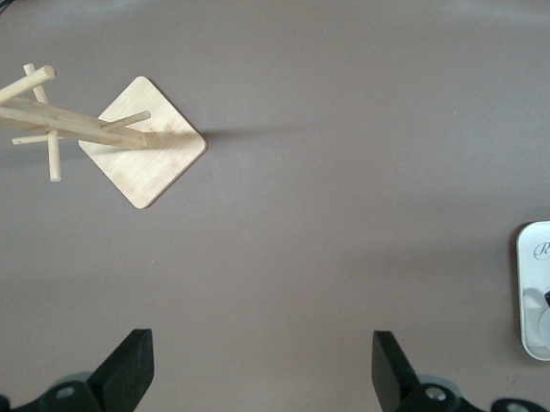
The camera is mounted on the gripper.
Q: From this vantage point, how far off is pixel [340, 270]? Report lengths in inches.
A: approx. 23.7 in
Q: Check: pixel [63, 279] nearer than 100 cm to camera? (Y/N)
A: Y
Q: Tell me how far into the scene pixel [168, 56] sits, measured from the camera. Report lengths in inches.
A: approx. 24.1 in
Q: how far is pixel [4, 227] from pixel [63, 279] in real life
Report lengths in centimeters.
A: approx. 14.1 cm
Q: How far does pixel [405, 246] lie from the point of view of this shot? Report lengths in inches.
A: approx. 23.1 in
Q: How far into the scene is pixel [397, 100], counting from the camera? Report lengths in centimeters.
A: approx. 57.6 cm
